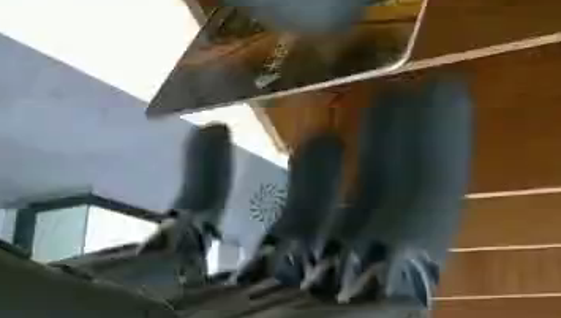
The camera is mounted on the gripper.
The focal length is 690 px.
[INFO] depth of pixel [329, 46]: 12.2 cm.
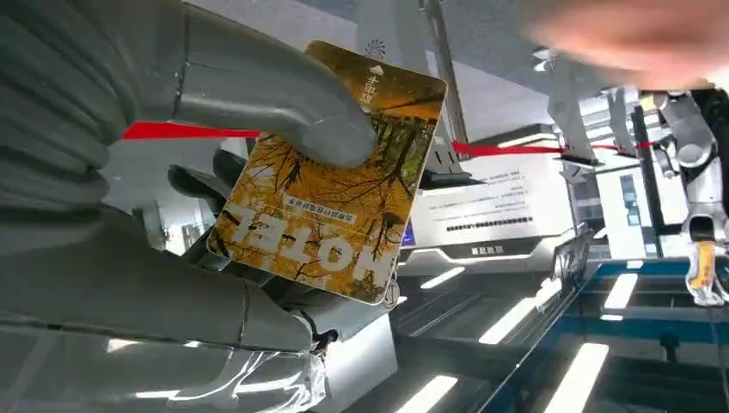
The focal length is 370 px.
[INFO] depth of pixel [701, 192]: 131.2 cm.
